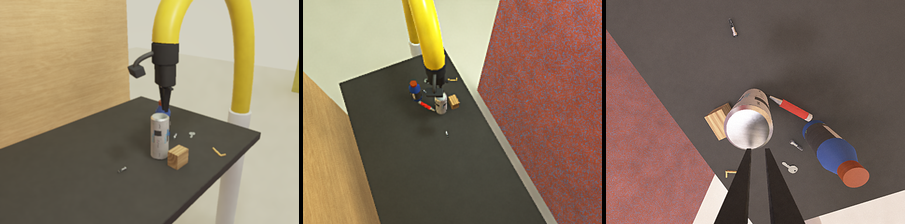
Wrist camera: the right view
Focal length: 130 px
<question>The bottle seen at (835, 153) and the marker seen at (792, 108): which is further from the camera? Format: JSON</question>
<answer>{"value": "marker"}</answer>
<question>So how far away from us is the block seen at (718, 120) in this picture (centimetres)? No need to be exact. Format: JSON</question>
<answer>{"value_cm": 23}</answer>
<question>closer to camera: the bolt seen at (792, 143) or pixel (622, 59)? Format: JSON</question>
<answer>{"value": "bolt seen at (792, 143)"}</answer>
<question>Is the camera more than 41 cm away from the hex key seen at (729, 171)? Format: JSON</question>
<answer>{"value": false}</answer>
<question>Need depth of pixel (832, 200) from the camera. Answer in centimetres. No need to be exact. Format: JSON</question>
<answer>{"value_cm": 33}</answer>
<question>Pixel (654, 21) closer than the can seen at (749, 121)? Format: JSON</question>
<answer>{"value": false}</answer>
